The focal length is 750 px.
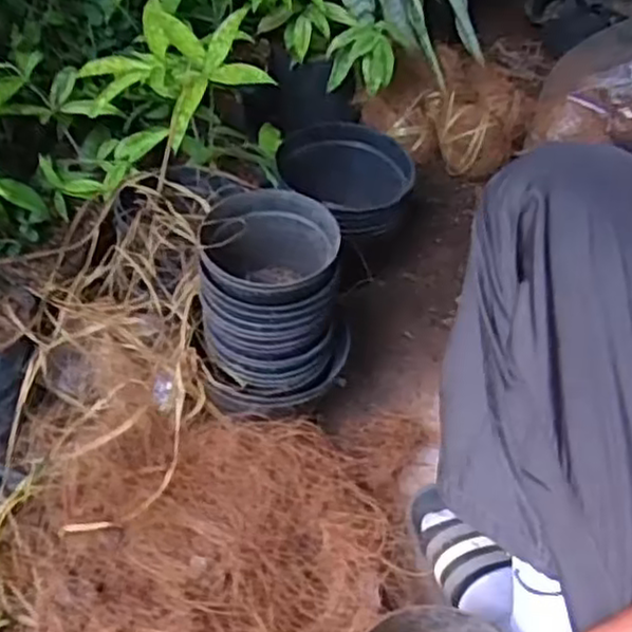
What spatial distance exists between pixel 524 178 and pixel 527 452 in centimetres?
17.7

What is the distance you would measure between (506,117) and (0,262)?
0.76m

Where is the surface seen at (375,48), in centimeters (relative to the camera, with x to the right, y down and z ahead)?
(8.0, -35.9, 99.9)

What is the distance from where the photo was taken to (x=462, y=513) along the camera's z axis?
2.047ft

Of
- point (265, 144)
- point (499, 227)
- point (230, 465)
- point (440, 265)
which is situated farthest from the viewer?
point (440, 265)

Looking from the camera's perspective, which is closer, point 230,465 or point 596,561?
point 596,561

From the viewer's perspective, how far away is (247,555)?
2.257 feet

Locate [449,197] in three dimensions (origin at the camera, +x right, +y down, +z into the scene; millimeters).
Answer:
(206, -183, 1150)

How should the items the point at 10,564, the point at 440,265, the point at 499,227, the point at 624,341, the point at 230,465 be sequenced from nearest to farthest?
the point at 624,341
the point at 499,227
the point at 10,564
the point at 230,465
the point at 440,265

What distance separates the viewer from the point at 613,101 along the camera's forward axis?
1.11m

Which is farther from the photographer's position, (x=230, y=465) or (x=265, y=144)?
(x=265, y=144)

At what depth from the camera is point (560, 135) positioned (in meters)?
1.18

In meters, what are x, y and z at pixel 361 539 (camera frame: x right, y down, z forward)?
(0.044, 0.214, 0.723)

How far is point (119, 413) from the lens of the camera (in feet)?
2.49

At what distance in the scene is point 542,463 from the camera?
18.78 inches

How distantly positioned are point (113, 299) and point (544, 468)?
48.4 centimetres

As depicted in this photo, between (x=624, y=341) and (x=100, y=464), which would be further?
(x=100, y=464)

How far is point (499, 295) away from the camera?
1.718ft

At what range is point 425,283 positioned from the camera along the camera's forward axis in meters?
1.04

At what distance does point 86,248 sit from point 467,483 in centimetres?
47.4

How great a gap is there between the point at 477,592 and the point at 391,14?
797mm

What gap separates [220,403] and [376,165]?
1.324ft

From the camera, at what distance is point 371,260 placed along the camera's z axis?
3.325 feet
